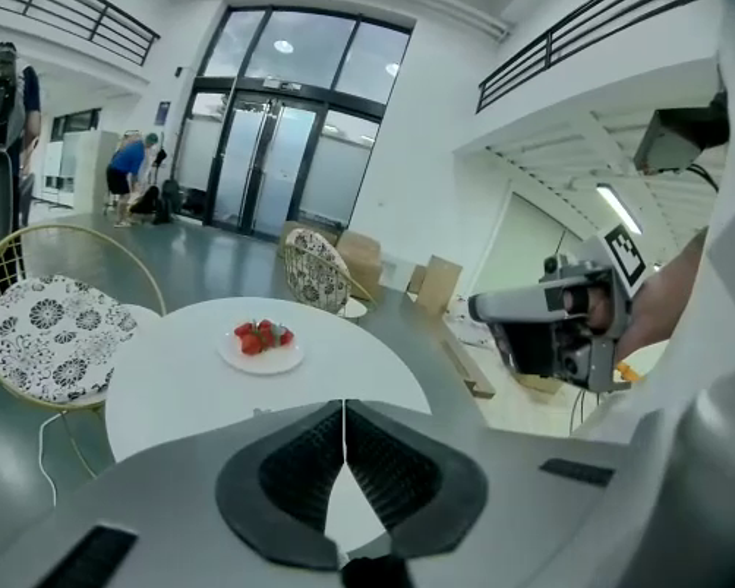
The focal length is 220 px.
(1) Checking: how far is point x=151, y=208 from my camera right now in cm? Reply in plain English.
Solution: Roughly 253 cm from the viewpoint.
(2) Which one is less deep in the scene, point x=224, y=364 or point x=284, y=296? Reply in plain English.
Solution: Point x=224, y=364 is in front.
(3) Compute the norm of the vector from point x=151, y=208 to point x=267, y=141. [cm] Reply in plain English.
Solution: It comes to 232 cm.
